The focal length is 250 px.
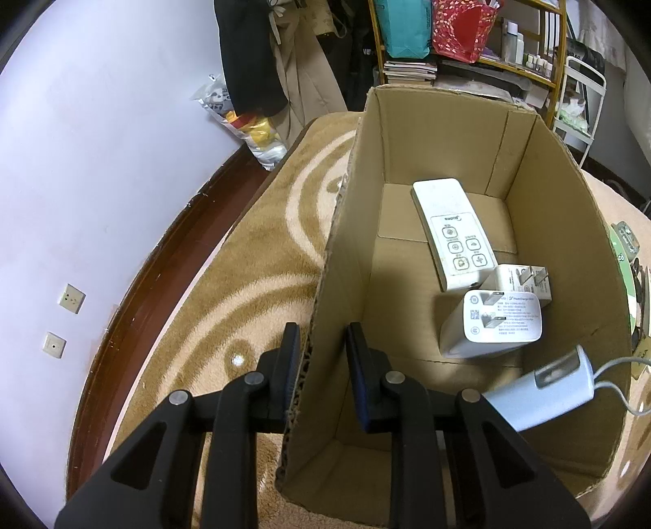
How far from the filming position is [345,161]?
1.006ft

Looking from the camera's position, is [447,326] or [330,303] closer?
[330,303]

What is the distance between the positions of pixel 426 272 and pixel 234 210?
3.091 ft

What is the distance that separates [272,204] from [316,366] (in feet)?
0.81

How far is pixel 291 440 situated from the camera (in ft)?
0.21

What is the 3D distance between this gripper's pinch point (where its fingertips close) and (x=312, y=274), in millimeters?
99

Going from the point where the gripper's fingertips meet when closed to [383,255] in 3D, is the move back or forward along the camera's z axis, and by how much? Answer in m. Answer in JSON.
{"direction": "forward", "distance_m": 0.072}

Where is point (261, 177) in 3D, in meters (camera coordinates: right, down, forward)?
(-0.274, -0.394, 1.061)

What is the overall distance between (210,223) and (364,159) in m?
0.98

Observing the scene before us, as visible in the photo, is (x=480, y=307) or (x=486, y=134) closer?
(x=480, y=307)

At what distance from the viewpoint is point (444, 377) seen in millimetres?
145

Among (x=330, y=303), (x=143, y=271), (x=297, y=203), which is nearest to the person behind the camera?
(x=330, y=303)

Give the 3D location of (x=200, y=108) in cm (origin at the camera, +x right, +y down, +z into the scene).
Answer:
(-46.7, -60.5, 74.4)

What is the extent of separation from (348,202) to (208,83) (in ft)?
3.19

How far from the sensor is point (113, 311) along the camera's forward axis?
0.72 m

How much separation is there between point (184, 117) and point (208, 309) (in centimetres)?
85.6

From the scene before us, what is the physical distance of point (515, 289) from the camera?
118mm

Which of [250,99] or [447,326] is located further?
[250,99]

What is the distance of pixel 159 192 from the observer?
30.26 inches

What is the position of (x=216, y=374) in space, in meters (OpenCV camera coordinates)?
(-0.094, 0.096, 0.193)

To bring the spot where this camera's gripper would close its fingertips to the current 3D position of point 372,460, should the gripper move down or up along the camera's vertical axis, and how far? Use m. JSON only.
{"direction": "down", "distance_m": 0.089}

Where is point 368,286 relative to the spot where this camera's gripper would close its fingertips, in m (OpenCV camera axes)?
(0.035, -0.019, 0.059)

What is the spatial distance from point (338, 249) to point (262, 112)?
875mm

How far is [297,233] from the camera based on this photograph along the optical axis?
25.8 cm

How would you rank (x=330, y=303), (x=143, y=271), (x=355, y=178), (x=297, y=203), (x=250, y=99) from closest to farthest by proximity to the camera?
(x=330, y=303) < (x=355, y=178) < (x=297, y=203) < (x=250, y=99) < (x=143, y=271)

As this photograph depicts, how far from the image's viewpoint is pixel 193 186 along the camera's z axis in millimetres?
903

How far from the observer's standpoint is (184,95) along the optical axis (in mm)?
659
